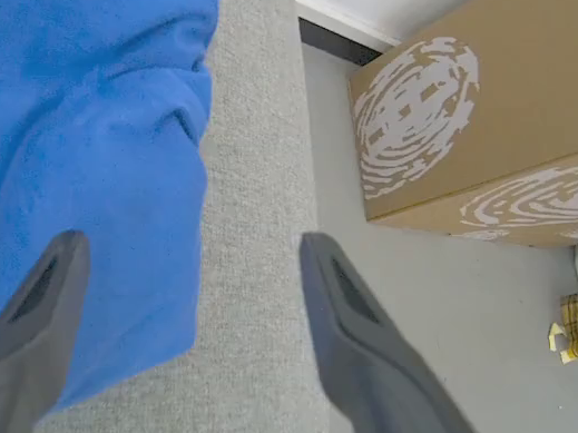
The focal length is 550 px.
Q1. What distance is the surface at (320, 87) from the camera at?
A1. I'd say 86 centimeters.

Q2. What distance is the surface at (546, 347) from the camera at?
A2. I'd say 105 centimeters.

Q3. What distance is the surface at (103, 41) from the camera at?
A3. I'd say 14 centimeters.

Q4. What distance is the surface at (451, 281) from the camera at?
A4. I'd say 94 centimeters.

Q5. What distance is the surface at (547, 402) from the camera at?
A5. I'd say 101 centimeters.

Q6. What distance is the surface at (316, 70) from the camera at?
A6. I'd say 87 centimeters.

